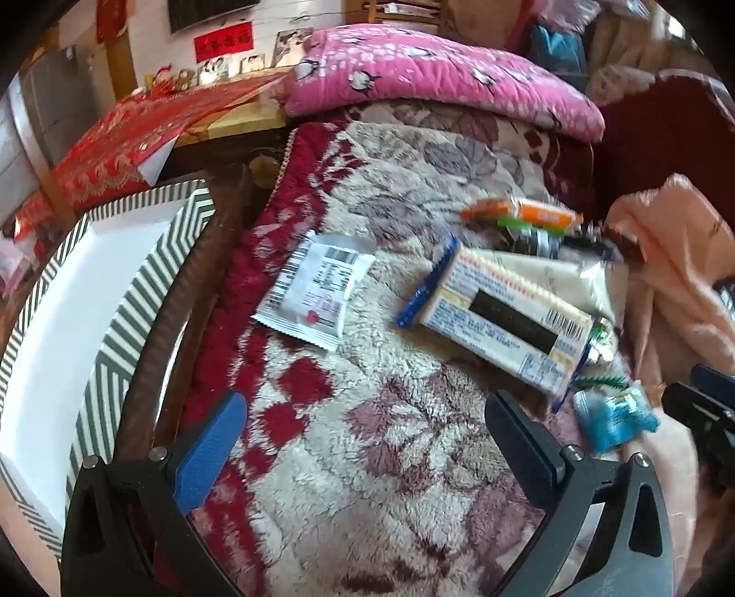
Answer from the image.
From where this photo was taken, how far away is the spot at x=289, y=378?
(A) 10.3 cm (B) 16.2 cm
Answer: (B) 16.2 cm
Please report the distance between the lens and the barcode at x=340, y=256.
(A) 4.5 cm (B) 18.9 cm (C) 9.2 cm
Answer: (B) 18.9 cm
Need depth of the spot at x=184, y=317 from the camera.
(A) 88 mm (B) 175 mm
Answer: (B) 175 mm
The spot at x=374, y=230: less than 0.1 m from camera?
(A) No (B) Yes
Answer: (A) No
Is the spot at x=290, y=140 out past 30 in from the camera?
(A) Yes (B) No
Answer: (B) No
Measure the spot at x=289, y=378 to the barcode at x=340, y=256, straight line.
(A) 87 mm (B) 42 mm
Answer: (A) 87 mm
